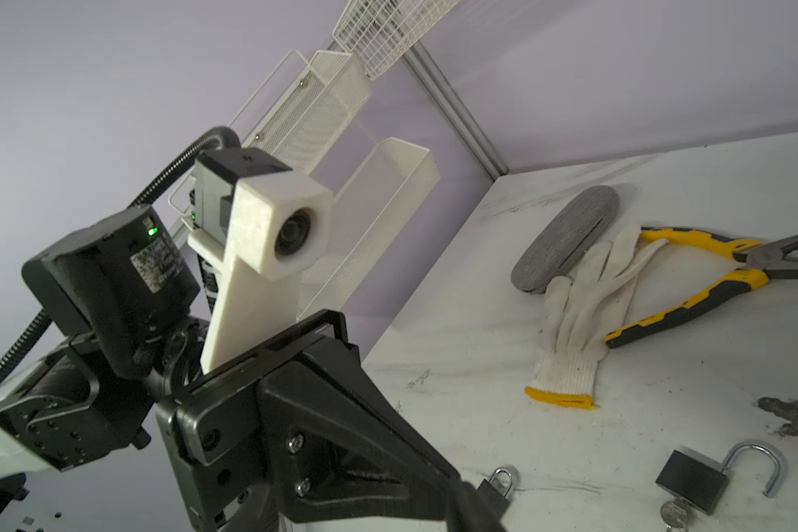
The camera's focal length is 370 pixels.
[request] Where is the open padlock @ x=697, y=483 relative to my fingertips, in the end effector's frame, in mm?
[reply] Go 240 mm right, 142 mm down and 110 mm forward.
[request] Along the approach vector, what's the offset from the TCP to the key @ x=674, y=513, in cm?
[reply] 10.4 cm.
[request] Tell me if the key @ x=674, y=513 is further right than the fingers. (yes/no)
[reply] Yes
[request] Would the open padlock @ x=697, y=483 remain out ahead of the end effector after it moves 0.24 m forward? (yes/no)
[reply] No
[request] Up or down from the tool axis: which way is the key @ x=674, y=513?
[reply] In the gripper's own frame, pointing straight at the key @ x=674, y=513 requires the gripper to move down.
